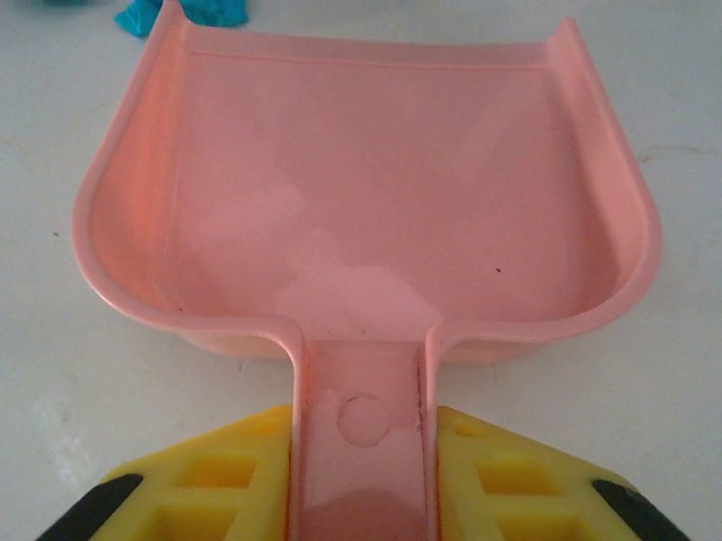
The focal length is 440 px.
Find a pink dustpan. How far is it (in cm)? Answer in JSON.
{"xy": [361, 192], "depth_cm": 14.2}
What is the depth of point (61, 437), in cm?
12.0
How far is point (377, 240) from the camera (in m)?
0.136
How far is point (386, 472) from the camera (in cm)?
7.4
